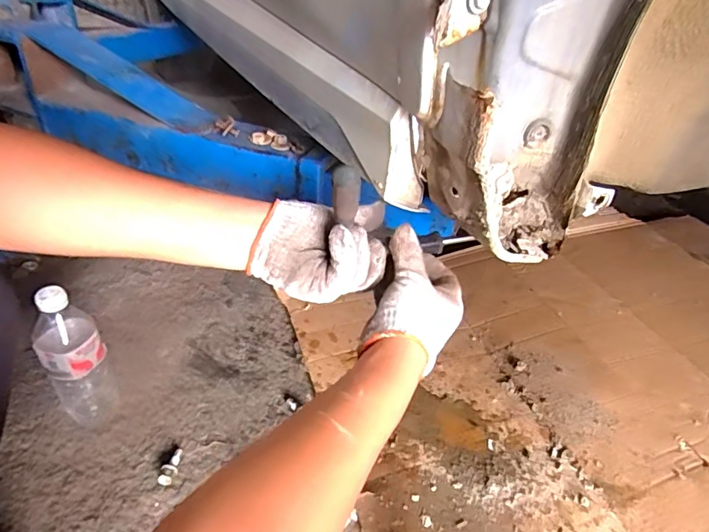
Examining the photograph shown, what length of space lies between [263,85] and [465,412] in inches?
22.13

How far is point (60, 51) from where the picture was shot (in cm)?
73.7

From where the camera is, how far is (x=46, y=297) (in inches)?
23.62

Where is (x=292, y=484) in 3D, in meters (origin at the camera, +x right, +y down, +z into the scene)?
(-0.038, 0.134, 0.298)

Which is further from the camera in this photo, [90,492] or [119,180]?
[90,492]

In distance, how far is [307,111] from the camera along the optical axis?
0.577 metres

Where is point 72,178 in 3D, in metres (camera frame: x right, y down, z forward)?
(-0.213, -0.067, 0.379)

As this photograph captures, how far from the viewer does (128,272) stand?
98.6 centimetres

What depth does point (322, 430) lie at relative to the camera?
334 mm

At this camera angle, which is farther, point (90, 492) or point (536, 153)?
point (90, 492)

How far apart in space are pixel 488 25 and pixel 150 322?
30.17 inches

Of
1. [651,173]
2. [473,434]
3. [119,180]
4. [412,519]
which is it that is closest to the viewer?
[119,180]

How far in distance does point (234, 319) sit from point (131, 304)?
0.203m

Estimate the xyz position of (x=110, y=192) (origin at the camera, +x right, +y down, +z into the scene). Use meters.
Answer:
(-0.189, -0.057, 0.387)

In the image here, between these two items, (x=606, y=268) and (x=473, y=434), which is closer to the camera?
(x=473, y=434)

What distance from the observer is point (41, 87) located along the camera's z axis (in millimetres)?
804

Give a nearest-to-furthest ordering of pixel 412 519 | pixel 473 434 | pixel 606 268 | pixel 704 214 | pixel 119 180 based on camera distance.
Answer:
pixel 119 180 → pixel 412 519 → pixel 473 434 → pixel 606 268 → pixel 704 214

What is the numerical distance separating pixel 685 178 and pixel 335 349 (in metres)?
0.549

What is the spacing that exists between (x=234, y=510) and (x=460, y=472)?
1.377 ft

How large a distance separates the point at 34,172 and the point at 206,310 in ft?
1.879

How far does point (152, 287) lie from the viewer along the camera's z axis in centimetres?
96.8

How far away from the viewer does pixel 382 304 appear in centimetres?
42.6

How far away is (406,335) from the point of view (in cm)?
39.6
